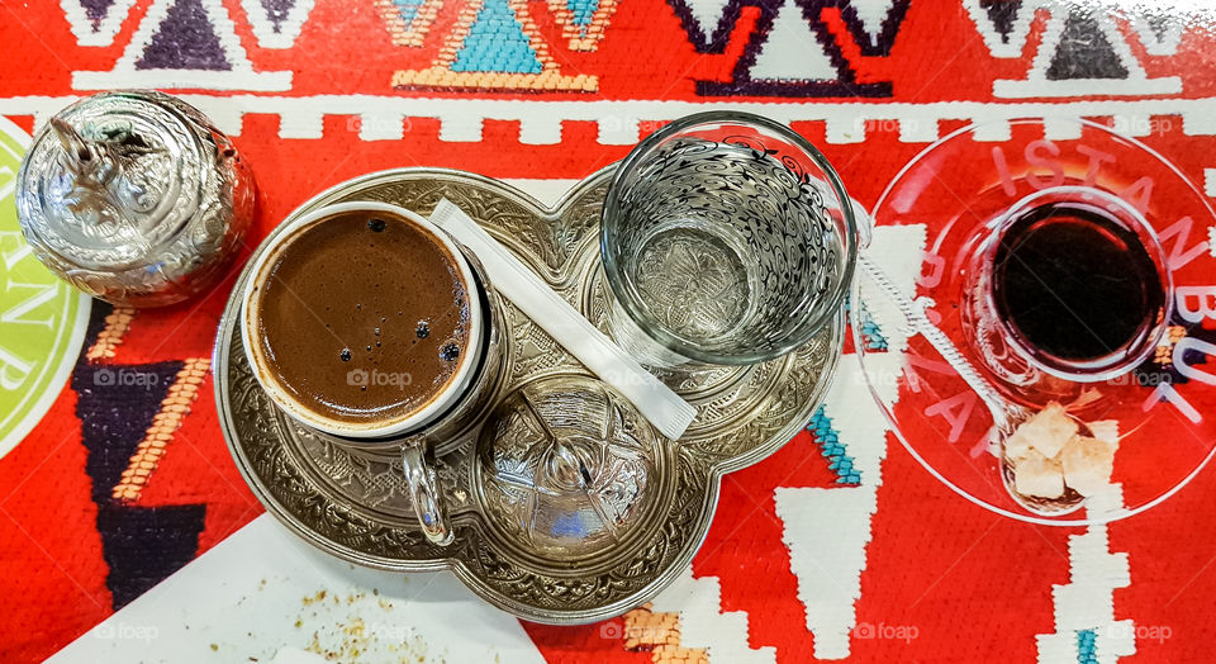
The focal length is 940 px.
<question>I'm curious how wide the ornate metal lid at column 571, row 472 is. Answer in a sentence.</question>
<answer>The ornate metal lid at column 571, row 472 is approximately 53 millimetres in width.</answer>
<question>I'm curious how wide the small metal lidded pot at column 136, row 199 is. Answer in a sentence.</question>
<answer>The small metal lidded pot at column 136, row 199 is approximately 64 millimetres in width.</answer>
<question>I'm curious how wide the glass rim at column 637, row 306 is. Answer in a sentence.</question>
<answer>The glass rim at column 637, row 306 is approximately 65 millimetres in width.</answer>
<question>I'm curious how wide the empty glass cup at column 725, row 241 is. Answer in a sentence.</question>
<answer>The empty glass cup at column 725, row 241 is approximately 68 millimetres in width.</answer>
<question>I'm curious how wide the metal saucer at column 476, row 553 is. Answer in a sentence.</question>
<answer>The metal saucer at column 476, row 553 is approximately 163 millimetres in width.</answer>
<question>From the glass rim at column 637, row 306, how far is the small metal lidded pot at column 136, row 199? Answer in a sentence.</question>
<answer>The actual distance between the glass rim at column 637, row 306 and the small metal lidded pot at column 136, row 199 is close to 143 millimetres.</answer>
